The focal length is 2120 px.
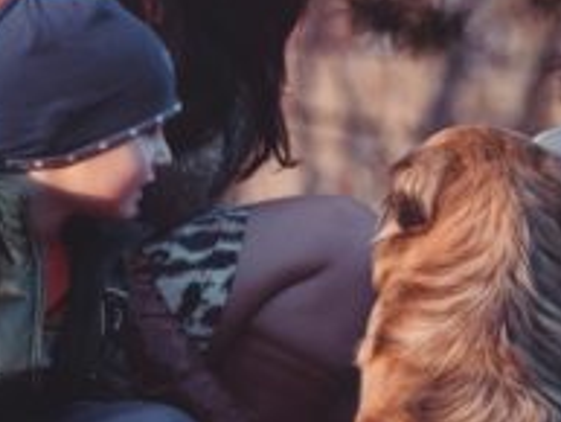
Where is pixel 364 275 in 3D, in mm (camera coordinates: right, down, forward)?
(192, 146, 4841)

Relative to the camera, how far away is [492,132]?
404 cm

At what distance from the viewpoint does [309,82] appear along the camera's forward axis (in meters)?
12.0

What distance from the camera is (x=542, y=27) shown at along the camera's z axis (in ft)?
24.3

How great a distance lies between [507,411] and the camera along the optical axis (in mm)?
3790

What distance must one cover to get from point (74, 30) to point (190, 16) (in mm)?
900

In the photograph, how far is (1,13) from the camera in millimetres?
4090

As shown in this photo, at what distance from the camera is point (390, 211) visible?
404 centimetres

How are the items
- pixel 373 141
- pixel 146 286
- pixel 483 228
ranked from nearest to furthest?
pixel 483 228, pixel 146 286, pixel 373 141

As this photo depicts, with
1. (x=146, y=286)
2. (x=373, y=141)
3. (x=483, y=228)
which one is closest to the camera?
(x=483, y=228)

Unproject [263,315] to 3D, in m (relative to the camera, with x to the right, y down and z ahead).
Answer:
(-0.04, 0.24, 4.82)

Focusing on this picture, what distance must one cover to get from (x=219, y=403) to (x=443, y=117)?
6.61 meters

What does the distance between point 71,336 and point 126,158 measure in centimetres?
40

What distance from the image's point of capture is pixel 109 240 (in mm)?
4214

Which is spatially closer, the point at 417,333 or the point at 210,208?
the point at 417,333

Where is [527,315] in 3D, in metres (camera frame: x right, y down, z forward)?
(0.46, 0.19, 3.90)

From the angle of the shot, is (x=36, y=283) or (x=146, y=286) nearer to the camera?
(x=36, y=283)

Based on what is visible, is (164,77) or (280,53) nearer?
(164,77)

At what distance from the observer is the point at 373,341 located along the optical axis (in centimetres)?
401

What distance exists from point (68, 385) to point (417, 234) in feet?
2.63

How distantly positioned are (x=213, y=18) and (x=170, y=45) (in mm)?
282

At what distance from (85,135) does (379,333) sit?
2.17 feet

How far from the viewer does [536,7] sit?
705 cm
